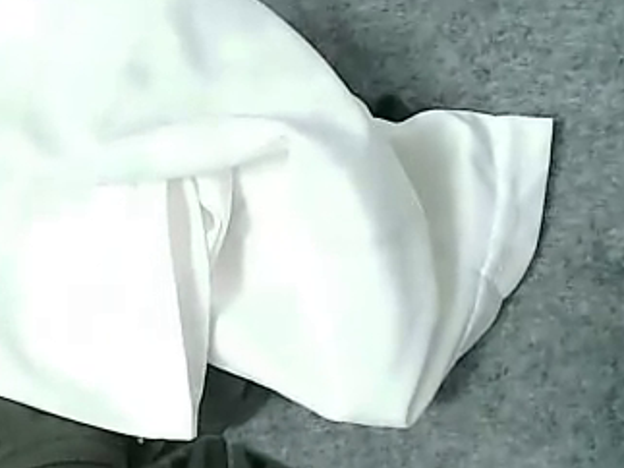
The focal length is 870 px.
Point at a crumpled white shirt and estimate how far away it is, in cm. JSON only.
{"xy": [186, 198], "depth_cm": 25.4}
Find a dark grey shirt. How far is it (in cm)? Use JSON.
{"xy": [20, 439], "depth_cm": 26.1}
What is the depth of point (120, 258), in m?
0.251
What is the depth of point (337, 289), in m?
0.252
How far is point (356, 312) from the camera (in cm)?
25.3
